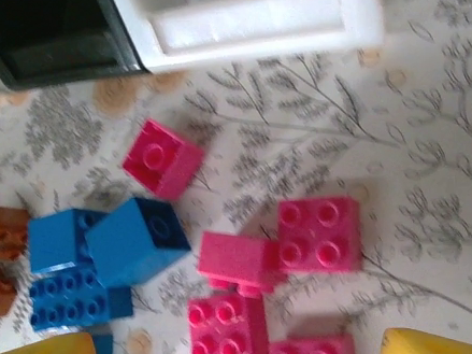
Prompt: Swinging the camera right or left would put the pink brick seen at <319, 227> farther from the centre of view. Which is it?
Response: left

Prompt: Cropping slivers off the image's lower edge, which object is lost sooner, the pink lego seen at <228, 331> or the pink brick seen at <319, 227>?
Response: the pink lego

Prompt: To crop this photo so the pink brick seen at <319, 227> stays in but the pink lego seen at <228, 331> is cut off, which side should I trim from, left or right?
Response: left

